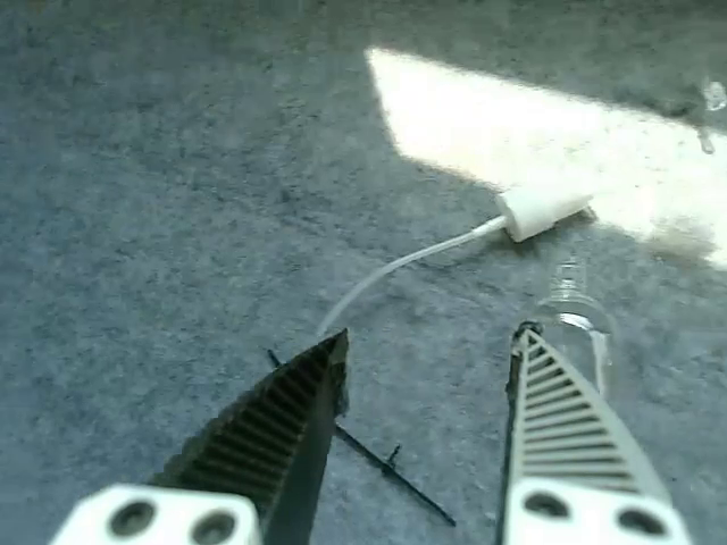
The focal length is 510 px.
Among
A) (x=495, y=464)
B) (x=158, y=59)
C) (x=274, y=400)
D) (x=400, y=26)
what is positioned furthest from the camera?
(x=158, y=59)

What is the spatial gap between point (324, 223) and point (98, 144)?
5.84 inches

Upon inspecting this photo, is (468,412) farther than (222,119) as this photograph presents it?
No

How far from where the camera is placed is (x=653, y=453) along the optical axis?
0.677ft

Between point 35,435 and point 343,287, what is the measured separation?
174 millimetres

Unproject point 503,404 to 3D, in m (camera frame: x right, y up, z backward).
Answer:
(0.061, -0.057, -0.222)

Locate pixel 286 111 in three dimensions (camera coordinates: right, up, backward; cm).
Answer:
(-4.2, 8.8, -28.2)

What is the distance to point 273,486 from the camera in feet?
0.280

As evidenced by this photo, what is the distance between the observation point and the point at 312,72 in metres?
0.285

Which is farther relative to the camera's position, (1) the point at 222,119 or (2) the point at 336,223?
(1) the point at 222,119

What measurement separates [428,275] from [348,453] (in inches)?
3.51

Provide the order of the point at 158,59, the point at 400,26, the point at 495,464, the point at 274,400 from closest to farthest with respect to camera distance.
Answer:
the point at 274,400 < the point at 495,464 < the point at 400,26 < the point at 158,59

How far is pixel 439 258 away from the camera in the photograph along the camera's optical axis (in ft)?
0.801

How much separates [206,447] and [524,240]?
186 mm

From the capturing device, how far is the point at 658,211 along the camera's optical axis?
0.756ft

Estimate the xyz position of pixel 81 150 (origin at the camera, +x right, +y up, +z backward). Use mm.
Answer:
(-165, 71, -301)

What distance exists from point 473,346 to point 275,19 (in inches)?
8.57

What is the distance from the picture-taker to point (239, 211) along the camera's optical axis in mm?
271

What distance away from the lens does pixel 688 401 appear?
209 millimetres

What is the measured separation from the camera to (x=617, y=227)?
0.761 ft

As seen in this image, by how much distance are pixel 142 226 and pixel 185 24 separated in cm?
13.0

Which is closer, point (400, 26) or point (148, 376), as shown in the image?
point (148, 376)

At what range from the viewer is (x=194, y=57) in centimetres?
30.3
